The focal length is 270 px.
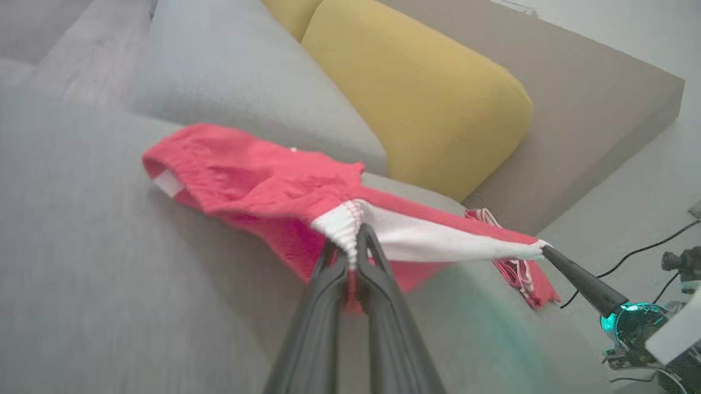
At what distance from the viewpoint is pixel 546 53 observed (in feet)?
2.60

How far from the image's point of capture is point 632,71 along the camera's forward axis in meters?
0.63

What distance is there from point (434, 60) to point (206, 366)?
852 millimetres

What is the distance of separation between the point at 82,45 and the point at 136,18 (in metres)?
0.60

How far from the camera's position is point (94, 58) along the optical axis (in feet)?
2.95

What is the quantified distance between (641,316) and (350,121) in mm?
650

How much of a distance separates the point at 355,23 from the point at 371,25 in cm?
11.6

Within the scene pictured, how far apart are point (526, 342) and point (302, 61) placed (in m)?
0.94

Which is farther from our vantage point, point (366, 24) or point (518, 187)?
point (366, 24)

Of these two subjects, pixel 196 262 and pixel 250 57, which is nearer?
pixel 196 262

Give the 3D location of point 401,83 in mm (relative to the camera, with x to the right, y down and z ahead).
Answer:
(158, -384, 819)

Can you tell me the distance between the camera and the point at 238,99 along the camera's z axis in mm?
476

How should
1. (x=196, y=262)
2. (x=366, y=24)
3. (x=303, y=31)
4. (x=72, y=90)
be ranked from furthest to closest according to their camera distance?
(x=303, y=31) → (x=366, y=24) → (x=72, y=90) → (x=196, y=262)

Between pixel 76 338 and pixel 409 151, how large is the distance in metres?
0.75

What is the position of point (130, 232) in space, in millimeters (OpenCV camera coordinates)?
(-133, 15, 157)

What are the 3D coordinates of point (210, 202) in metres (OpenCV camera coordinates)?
(-0.085, -0.004, 0.162)

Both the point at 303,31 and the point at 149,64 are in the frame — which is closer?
the point at 149,64

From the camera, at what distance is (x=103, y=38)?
102.6 centimetres

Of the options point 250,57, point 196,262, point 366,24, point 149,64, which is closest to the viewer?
point 196,262

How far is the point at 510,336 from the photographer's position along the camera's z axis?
312 millimetres

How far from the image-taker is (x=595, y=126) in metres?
0.68

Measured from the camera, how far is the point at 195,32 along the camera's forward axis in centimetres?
58.5

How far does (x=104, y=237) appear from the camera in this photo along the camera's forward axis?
5.81 inches
